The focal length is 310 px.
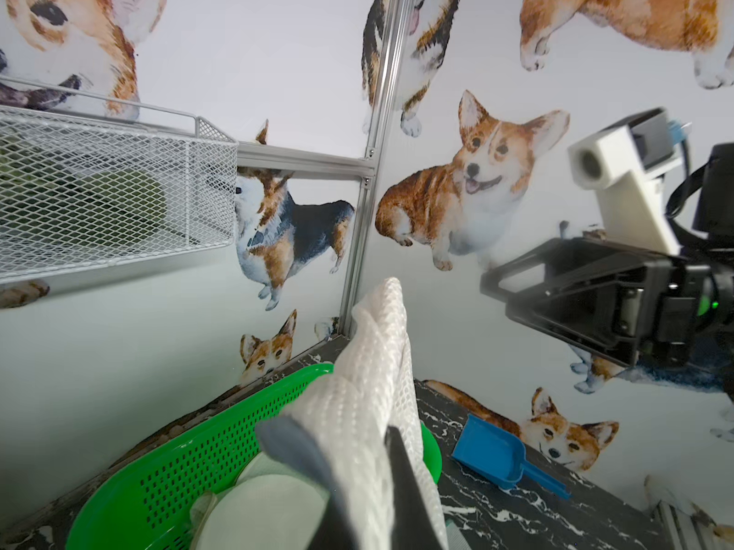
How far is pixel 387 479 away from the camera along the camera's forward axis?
69mm

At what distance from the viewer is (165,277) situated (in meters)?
0.445

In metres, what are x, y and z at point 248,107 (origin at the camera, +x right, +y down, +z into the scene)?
(-0.173, -0.231, 0.456)

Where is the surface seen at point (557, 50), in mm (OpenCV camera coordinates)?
(328, -361, 508)

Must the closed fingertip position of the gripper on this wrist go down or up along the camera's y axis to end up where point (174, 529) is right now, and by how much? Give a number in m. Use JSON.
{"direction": "down", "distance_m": 0.242}

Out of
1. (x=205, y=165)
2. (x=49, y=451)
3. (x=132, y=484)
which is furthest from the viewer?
(x=49, y=451)

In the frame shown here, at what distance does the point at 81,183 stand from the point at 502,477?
2.192 ft

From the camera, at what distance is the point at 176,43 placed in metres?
0.360

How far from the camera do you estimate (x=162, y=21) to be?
13.50 inches

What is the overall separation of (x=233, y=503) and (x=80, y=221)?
0.333 metres

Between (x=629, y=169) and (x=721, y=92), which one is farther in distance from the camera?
(x=721, y=92)

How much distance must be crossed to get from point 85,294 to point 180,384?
0.209 m

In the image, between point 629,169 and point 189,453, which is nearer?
point 629,169

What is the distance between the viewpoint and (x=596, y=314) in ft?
0.686

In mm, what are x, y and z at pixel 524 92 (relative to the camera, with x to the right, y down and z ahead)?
(290, -313, 548)

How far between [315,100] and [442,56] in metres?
0.280

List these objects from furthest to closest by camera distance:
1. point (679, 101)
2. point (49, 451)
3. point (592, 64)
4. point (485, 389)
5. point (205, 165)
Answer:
point (485, 389), point (592, 64), point (679, 101), point (49, 451), point (205, 165)

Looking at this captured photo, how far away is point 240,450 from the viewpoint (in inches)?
17.86

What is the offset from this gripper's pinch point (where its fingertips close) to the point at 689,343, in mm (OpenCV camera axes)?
(216, -5, 106)

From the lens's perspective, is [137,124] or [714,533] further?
[714,533]

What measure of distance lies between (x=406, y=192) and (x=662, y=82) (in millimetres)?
457

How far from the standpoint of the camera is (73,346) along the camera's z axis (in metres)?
0.379

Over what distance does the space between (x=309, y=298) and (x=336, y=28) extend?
1.647 ft

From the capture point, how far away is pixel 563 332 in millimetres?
220

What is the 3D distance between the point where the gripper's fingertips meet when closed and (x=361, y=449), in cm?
2.9

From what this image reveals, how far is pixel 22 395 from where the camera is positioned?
0.355m

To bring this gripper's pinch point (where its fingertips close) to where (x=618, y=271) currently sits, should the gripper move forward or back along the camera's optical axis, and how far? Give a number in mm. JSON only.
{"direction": "forward", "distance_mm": 102}
